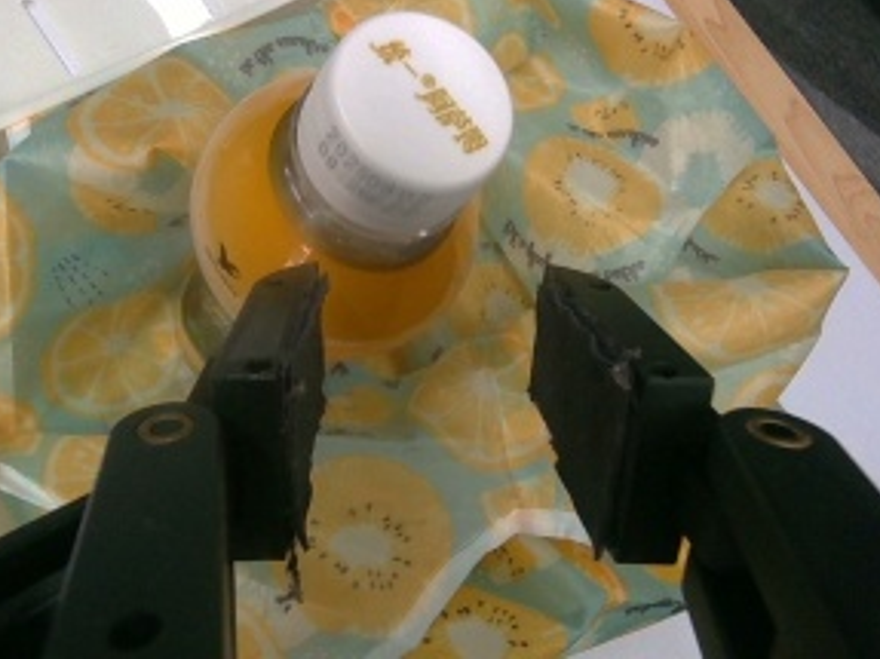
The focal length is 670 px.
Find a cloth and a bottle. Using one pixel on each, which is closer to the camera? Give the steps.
Cloth: at (636, 213), depth ~ 21.9 cm
Bottle: at (390, 154), depth ~ 9.3 cm
Depths: 9.3 < 21.9
Closer: bottle
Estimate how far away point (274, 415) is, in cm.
7.2
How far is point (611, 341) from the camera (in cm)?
8.1
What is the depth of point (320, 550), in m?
0.17
